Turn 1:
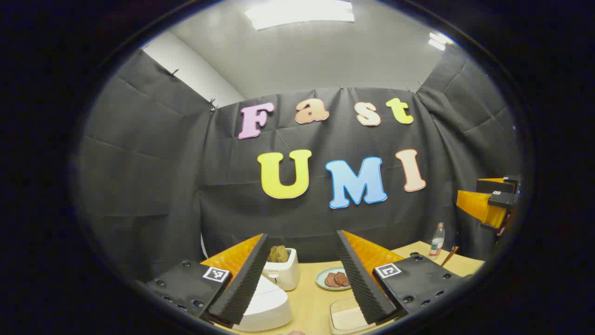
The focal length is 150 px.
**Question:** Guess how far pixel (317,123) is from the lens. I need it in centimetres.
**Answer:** 98.2 cm.

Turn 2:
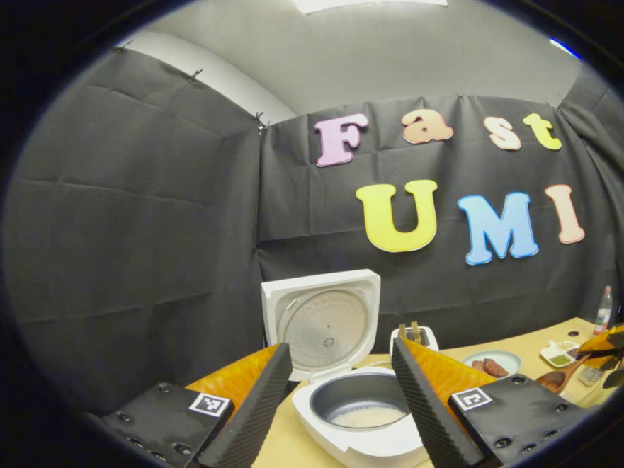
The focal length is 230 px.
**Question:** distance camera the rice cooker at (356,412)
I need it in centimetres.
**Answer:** 37.2 cm.

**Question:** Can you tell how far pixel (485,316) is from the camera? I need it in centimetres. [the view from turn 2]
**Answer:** 67.0 cm.

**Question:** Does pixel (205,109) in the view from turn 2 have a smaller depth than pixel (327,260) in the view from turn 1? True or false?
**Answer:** False.

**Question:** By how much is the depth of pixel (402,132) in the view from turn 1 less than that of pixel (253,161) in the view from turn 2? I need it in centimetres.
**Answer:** 52.6 cm.

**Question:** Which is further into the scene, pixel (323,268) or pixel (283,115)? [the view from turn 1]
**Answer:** Pixel (283,115).

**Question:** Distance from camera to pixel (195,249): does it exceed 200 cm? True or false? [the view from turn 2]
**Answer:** False.

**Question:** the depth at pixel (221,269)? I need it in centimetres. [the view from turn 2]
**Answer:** 95.8 cm.

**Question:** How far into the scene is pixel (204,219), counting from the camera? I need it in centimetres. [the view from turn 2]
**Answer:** 91.7 cm.

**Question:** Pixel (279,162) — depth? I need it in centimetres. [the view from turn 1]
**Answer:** 96.1 cm.

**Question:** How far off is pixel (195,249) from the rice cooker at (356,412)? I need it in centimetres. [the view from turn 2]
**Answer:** 85.9 cm.

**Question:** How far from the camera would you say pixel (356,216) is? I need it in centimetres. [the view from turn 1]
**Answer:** 76.5 cm.

